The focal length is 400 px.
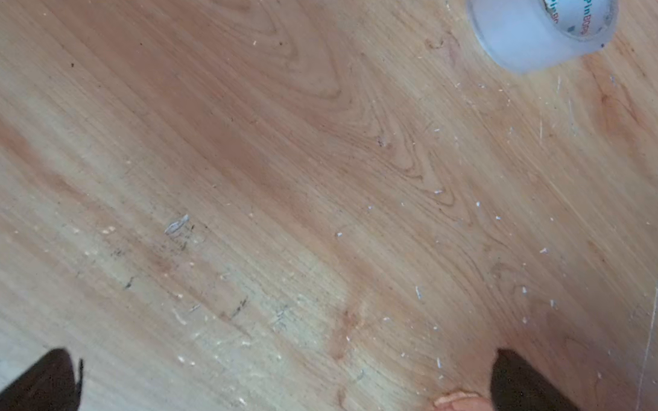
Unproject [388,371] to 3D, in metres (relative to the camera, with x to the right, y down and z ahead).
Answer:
(0.030, 0.082, 0.241)

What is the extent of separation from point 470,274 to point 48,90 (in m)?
0.251

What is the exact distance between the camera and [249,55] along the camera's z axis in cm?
20.6

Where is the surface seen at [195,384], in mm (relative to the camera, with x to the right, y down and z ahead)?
(-62, 75, 193)

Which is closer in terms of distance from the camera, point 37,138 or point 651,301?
point 37,138

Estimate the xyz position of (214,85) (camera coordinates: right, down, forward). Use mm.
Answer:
(-59, -58, 197)

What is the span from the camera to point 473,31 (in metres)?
0.281

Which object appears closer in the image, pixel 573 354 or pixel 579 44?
pixel 579 44

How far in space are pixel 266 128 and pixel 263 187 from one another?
2.9 cm

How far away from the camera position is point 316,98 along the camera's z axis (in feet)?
0.734

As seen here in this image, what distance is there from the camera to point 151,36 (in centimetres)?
18.3

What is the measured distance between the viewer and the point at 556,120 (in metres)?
0.316

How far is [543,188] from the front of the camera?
11.99 inches

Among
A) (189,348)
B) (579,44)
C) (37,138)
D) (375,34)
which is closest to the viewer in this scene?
(37,138)

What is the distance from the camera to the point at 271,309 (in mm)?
210

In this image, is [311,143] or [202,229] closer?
[202,229]

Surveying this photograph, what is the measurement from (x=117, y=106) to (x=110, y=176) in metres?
0.031

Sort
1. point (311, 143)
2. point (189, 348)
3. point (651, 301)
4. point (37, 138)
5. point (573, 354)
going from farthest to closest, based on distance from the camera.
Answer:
point (651, 301) → point (573, 354) → point (311, 143) → point (189, 348) → point (37, 138)

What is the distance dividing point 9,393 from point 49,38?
149 mm

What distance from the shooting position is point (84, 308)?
0.171 meters

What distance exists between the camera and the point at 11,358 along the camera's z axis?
159 millimetres

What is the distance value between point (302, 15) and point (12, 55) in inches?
5.71

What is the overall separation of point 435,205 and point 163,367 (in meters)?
0.171
